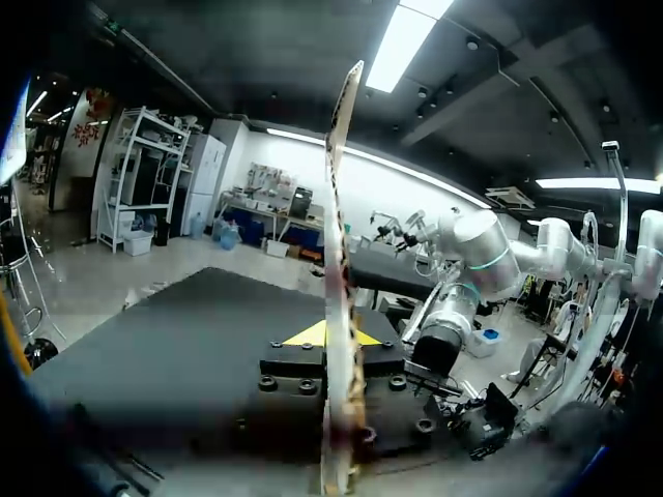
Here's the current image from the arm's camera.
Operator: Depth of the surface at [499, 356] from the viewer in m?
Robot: 1.90 metres
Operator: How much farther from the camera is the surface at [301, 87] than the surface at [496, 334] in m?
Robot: 1.37 metres
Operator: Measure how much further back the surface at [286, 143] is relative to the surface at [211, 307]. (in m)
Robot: 4.25 metres
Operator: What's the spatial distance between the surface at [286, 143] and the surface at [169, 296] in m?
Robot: 5.01 metres
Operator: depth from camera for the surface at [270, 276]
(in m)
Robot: 2.95 metres
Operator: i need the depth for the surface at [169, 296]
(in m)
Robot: 0.43 metres
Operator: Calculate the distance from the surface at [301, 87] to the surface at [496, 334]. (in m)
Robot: 4.90 metres
